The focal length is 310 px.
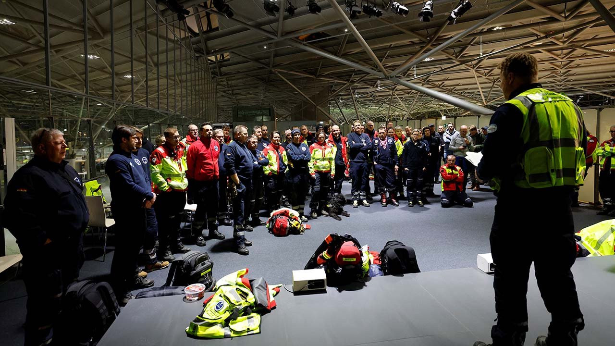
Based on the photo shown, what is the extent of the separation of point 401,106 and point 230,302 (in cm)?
3550

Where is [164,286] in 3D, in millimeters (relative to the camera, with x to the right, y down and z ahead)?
(-1391, 1101, 3037)

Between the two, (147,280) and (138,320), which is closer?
(138,320)

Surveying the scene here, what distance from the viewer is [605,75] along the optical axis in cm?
1919

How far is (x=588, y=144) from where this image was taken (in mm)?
6895

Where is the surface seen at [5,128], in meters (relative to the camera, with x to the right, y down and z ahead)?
(-3.27, -0.48, 3.38)

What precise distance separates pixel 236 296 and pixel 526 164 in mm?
2194

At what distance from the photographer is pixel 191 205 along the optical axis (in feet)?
18.2

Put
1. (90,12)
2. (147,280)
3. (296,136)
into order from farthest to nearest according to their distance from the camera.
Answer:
(296,136) → (90,12) → (147,280)

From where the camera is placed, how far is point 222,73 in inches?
660

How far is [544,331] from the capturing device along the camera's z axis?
7.13 feet

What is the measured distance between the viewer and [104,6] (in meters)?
4.98

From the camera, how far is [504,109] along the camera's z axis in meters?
1.69

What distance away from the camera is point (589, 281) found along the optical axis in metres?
2.96

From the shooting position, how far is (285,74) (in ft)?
57.8

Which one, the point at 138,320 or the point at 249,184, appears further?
the point at 249,184

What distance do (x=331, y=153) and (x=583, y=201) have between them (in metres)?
6.21

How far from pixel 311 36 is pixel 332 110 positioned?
25996 millimetres

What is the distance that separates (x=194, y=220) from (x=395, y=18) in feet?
28.7

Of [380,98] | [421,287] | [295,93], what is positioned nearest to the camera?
[421,287]

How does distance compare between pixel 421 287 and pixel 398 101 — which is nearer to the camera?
pixel 421 287

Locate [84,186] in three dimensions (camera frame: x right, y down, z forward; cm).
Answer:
(-354, 21, 496)

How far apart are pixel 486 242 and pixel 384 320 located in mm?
3231
